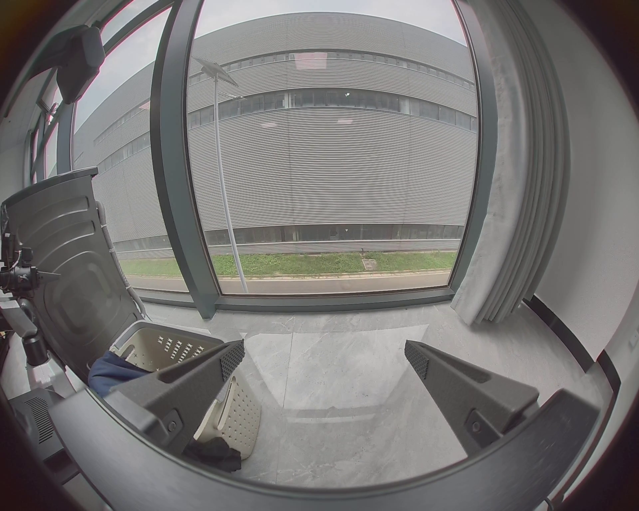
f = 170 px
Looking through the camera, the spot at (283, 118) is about 58.1 cm away.
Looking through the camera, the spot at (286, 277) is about 91.1 cm away.
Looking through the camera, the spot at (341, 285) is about 93.8 cm away.
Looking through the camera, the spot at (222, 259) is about 85.5 cm away.
